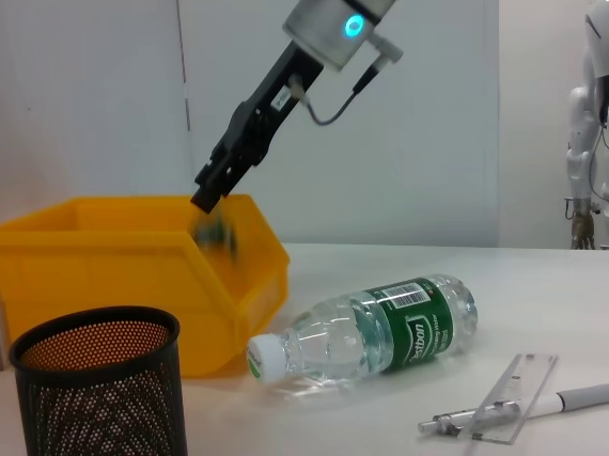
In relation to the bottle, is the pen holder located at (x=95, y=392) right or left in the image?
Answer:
Left.
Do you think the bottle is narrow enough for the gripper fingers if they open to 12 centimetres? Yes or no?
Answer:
Yes.
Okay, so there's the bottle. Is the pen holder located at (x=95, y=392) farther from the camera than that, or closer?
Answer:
Closer.
